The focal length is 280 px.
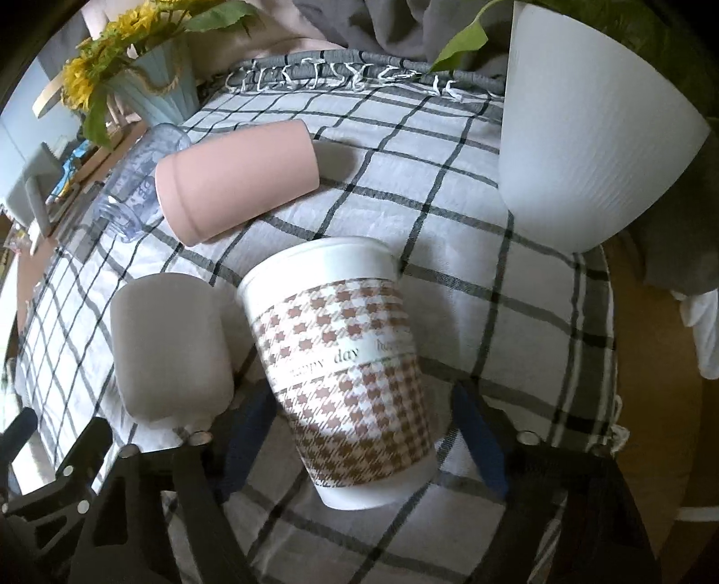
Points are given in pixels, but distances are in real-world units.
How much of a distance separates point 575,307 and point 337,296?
6.19 inches

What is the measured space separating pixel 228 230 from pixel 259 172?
5.8 cm

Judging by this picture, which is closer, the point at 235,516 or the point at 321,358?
the point at 321,358

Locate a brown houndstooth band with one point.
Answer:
(346,360)

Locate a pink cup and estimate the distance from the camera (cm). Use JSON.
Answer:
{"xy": [238, 177], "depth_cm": 14.5}

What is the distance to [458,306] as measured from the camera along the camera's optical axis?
0.15m

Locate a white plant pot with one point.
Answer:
[583,144]

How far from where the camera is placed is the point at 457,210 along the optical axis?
17.8cm

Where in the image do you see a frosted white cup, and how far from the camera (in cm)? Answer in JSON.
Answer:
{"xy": [169, 347], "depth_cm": 9.4}

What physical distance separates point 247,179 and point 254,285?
0.318 feet

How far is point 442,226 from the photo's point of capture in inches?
6.82

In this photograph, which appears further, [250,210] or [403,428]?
[250,210]

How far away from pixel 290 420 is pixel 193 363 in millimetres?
49

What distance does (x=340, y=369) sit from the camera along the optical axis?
0.08 meters

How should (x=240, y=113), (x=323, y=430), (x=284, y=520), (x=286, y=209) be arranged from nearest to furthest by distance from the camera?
(x=323, y=430), (x=284, y=520), (x=286, y=209), (x=240, y=113)

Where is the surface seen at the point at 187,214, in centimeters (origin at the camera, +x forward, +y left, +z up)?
(14.0, 11.0, 5.9)

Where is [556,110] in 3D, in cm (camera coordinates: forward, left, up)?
(8.4, -9.6, 9.8)

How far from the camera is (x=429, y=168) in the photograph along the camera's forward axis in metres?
0.20

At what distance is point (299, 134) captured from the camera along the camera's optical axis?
0.15 metres

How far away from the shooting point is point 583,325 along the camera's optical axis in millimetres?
137

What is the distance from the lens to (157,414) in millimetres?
87
